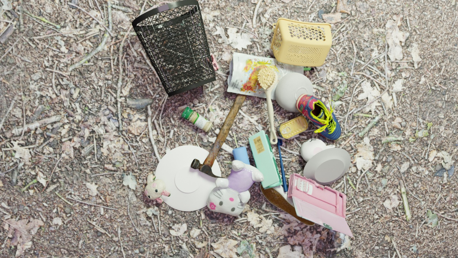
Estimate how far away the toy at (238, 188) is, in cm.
109.4
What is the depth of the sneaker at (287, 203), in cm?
115.0
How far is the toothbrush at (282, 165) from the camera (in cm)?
113.0
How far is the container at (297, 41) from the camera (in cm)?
111.9
